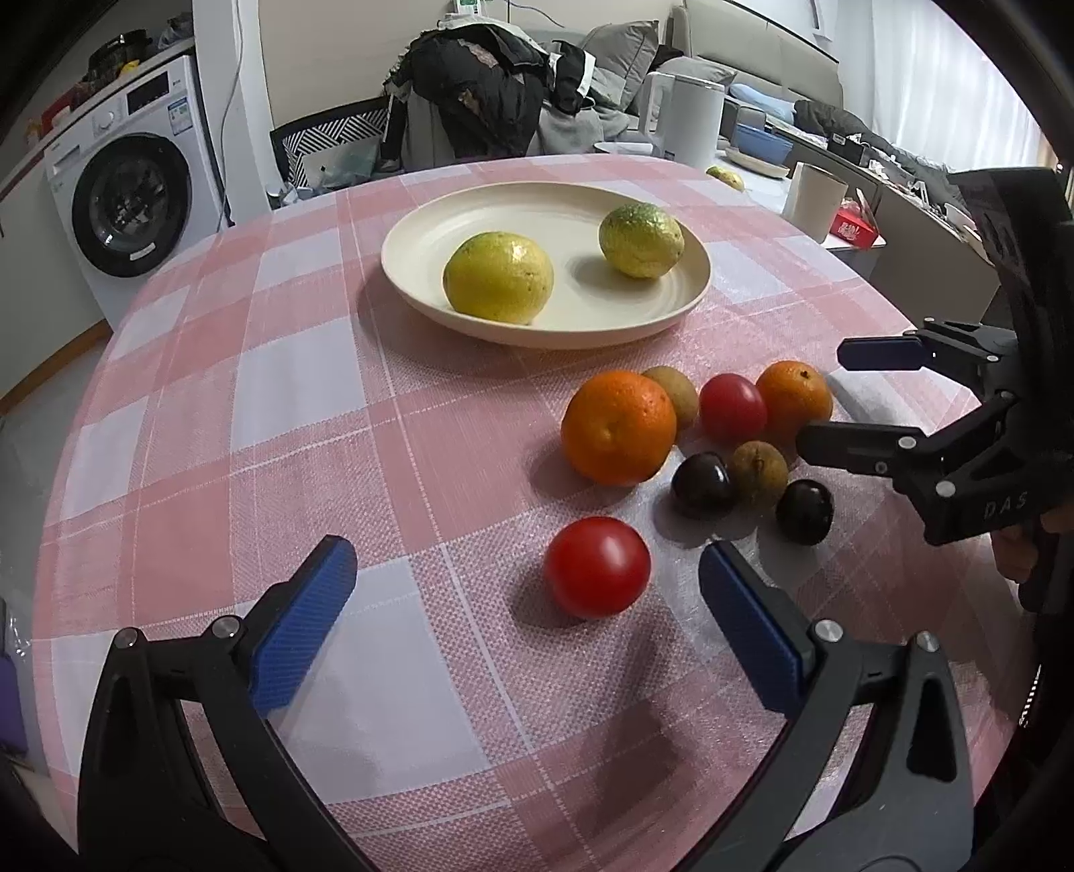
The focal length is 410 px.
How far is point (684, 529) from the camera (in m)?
0.141
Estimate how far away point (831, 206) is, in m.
0.471
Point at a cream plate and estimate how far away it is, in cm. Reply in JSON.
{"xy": [598, 307], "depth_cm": 21.9}
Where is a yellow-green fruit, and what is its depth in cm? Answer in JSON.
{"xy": [497, 277], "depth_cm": 16.8}
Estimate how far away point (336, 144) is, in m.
1.316
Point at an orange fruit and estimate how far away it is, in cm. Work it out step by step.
Position in the image: (617, 431)
Endpoints: (592, 480), (644, 377)
Size in the image = sqrt((644 - 592)^2 + (480 - 377)^2) = 115 px
Real size: about 4.0 cm
Depth = focal length * real size / size in the image = 410 * 4.0 / 115 = 14.3 cm
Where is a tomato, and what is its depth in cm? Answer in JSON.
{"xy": [598, 561], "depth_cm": 10.7}
